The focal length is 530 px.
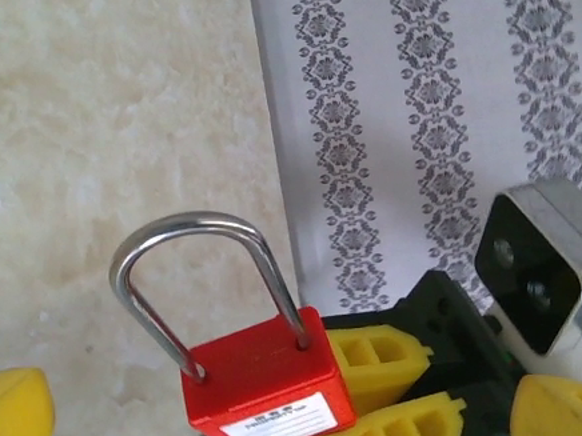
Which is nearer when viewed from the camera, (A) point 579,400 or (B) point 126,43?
(A) point 579,400

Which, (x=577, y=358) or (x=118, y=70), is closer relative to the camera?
(x=577, y=358)

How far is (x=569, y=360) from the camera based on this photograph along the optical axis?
0.16 metres

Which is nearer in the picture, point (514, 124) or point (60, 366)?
point (60, 366)

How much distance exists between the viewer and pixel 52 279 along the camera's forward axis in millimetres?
317

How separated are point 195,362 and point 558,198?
0.12 meters

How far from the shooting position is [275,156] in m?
0.69

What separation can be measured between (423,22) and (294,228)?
32.7 cm

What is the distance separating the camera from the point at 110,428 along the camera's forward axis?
347mm

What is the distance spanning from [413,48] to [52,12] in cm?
47.1

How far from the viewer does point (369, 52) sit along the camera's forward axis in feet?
2.29

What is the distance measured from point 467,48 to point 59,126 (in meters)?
0.52

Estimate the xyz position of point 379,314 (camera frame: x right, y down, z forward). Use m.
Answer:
(0.033, 0.036, 0.197)

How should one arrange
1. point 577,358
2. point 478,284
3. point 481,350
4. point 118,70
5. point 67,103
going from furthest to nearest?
point 478,284 → point 118,70 → point 67,103 → point 481,350 → point 577,358

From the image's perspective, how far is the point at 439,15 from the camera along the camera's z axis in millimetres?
664

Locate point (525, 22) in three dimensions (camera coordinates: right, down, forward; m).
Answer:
(0.283, -0.237, 0.633)

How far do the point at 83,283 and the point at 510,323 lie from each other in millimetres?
261

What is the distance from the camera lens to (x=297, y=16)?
0.72 meters

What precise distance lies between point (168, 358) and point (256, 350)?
0.29 m

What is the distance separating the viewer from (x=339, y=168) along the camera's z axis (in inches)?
28.81

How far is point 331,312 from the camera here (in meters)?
0.76

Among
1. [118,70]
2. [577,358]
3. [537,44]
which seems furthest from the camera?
[537,44]

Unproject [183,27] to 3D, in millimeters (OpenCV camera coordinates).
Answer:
(-105, -186, 505)
